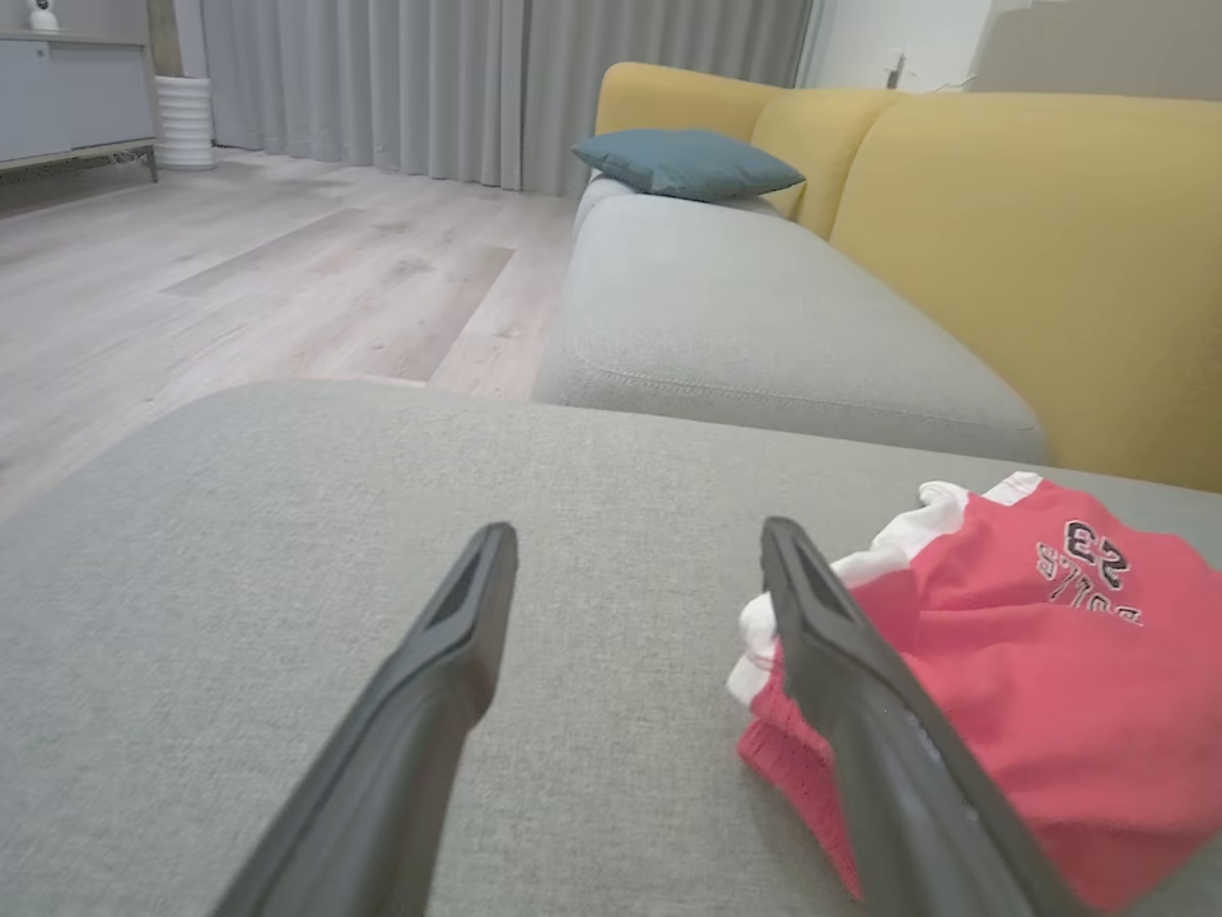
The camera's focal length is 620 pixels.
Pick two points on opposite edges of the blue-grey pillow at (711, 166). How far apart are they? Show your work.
Real span ≈ 65.1 cm
Edge pixels: (574, 147), (805, 180)
Span in pixels = √((805 - 574)² + (180 - 147)²) = 233 px
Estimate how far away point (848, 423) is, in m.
0.625
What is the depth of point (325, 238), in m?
2.057
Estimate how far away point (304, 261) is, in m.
1.810
